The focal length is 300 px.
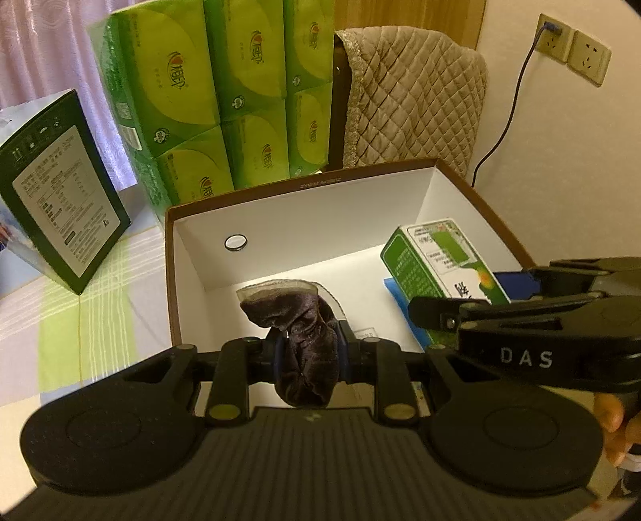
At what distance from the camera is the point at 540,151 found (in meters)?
0.486

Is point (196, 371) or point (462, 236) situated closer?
point (196, 371)

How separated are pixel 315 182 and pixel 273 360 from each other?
161 millimetres

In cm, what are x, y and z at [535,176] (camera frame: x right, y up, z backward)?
(50.8, 17.7, -52.4)

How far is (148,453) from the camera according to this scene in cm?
4.2

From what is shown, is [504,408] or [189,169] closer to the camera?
[504,408]

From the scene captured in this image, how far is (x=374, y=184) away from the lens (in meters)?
0.252

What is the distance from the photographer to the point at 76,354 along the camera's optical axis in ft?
0.763

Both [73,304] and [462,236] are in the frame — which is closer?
[462,236]

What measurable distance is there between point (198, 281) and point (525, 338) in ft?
0.840

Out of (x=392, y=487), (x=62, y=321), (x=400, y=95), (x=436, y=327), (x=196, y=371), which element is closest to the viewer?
(x=392, y=487)

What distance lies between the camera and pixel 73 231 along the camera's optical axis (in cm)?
25.0

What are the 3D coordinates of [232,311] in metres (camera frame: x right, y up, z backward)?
(-0.076, -0.055, -0.278)

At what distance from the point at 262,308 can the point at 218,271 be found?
0.508ft

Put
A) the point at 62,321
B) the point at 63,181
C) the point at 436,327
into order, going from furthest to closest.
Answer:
the point at 62,321 > the point at 63,181 > the point at 436,327

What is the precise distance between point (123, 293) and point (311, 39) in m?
0.350

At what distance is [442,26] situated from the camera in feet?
1.376

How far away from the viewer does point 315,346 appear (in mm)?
129

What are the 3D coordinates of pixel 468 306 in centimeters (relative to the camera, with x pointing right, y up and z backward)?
(7.2, -2.4, -12.3)

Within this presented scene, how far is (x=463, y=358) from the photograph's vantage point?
82 millimetres

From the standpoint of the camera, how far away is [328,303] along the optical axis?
0.141m

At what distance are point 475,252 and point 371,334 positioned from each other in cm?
13.1

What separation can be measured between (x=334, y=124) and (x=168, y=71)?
11.37 inches
